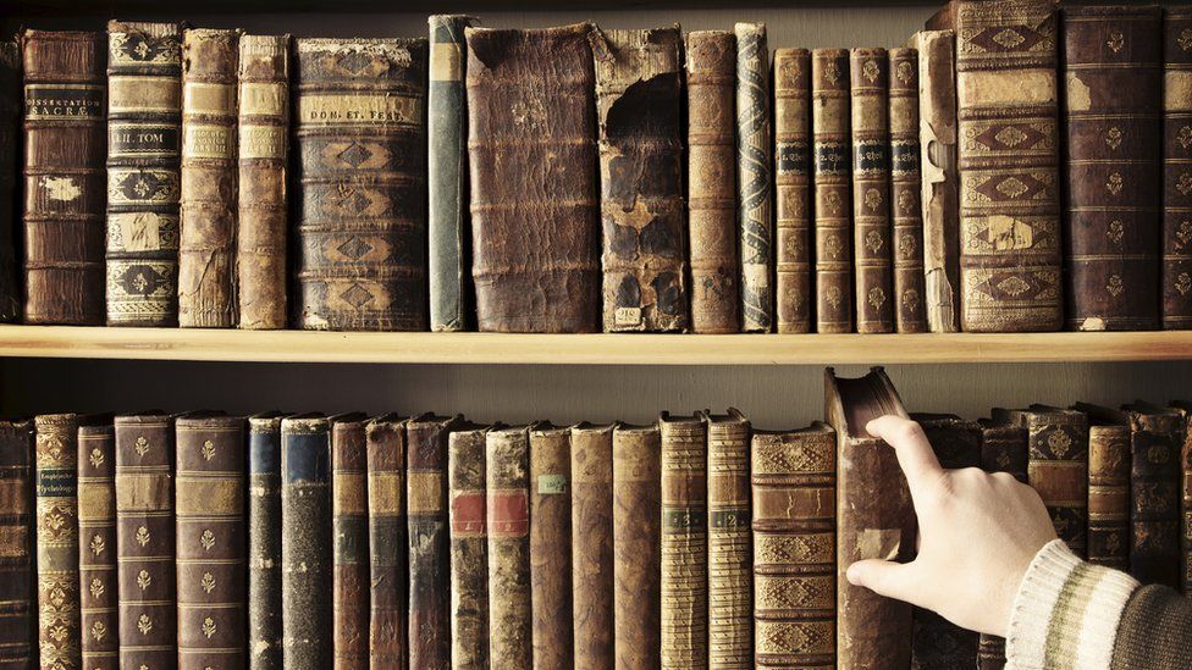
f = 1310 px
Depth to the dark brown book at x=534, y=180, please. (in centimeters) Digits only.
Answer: 91.3
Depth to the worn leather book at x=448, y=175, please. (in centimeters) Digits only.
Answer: 92.1
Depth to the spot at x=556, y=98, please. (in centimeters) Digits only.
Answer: 91.2
